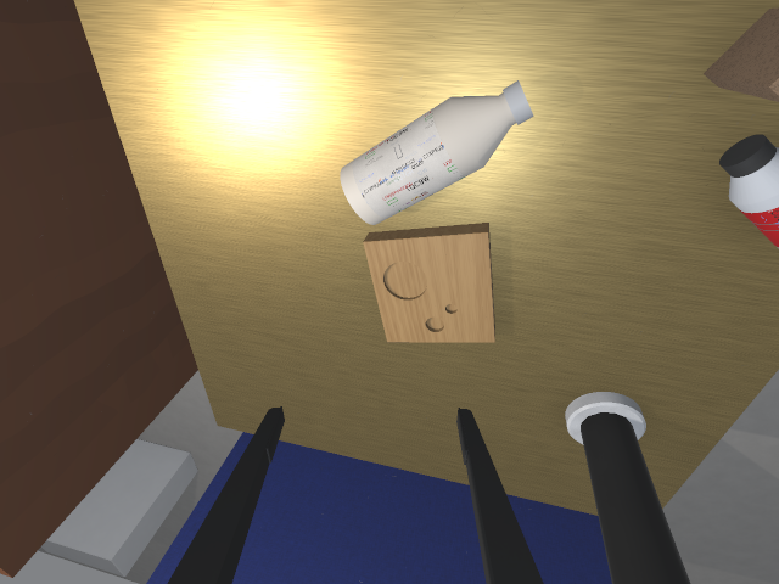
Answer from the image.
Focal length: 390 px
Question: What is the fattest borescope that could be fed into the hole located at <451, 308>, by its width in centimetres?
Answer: 1.4

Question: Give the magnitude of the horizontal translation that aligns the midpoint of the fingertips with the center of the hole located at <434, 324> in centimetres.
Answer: 18.2

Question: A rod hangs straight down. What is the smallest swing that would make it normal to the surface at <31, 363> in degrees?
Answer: 90

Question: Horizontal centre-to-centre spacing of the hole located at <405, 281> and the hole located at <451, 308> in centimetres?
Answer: 6.1

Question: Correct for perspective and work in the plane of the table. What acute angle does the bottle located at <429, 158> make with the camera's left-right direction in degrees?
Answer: 33

